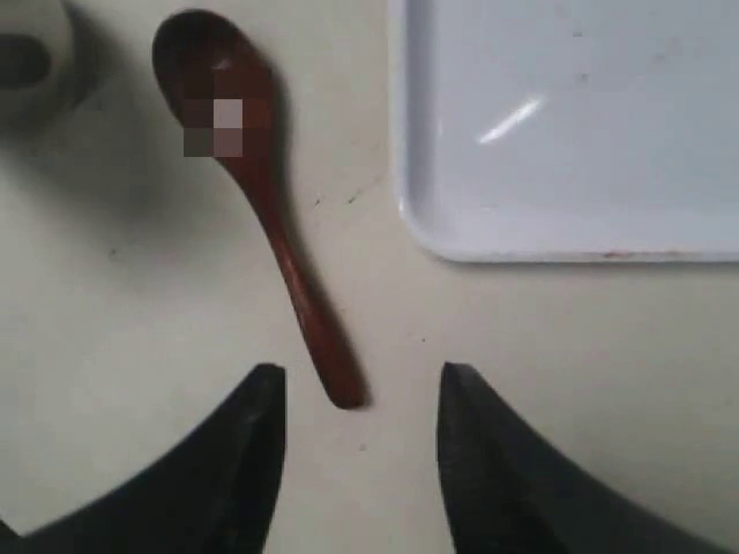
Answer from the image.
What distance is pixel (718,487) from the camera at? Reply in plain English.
The distance between the camera and pixel (718,487) comes out to 27.2 centimeters.
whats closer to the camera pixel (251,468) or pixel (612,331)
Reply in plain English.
Between pixel (251,468) and pixel (612,331), the one that comes first in depth is pixel (251,468).
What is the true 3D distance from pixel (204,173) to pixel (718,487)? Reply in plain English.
The 3D distance between pixel (204,173) and pixel (718,487) comes to 27.6 centimeters.
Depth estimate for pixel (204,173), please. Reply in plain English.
Looking through the camera, pixel (204,173) is about 23.0 centimeters away.
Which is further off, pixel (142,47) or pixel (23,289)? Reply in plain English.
When pixel (142,47) and pixel (23,289) are compared by camera distance, the farther is pixel (23,289).
